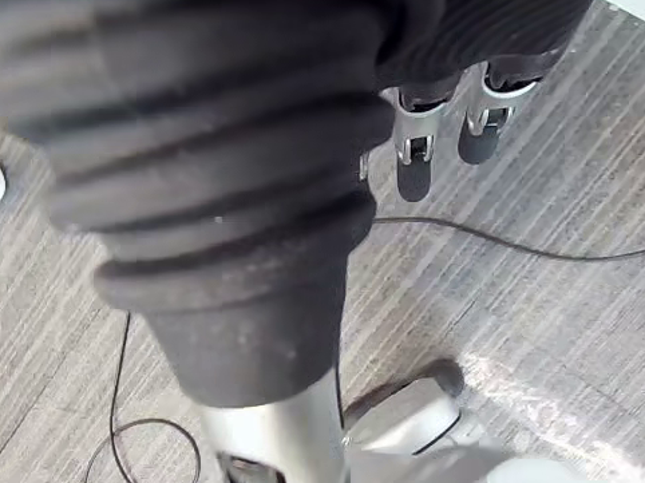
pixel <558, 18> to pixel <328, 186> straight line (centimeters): 8.3
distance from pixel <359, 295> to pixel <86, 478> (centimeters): 57.9
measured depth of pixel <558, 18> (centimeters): 10.3
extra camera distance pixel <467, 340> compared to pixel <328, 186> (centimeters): 49.5
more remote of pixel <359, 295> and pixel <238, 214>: pixel <359, 295>
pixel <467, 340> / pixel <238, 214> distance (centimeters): 56.0
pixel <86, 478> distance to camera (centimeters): 64.8
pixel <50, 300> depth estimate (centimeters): 68.8
